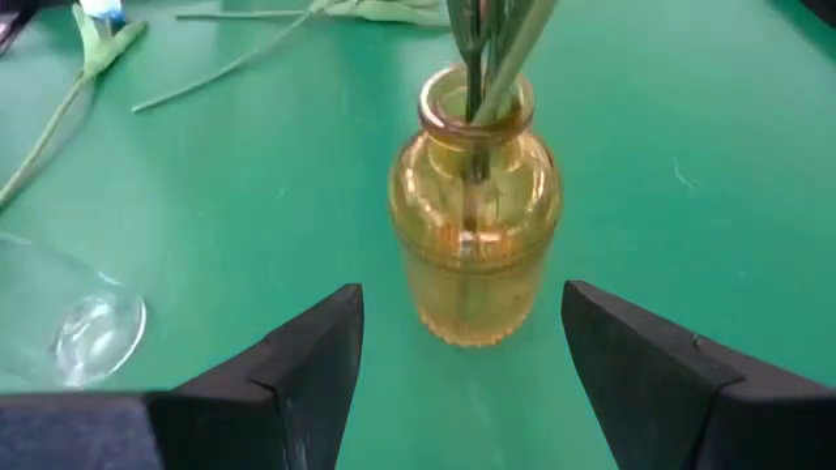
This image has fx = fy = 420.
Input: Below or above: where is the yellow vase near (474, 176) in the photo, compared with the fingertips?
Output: Above.
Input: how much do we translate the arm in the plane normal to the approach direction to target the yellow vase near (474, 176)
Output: Right: 0.008 m; up: 0.025 m.
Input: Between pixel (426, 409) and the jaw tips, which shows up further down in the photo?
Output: Pixel (426, 409).
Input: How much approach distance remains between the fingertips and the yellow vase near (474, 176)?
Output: 0.038 m.
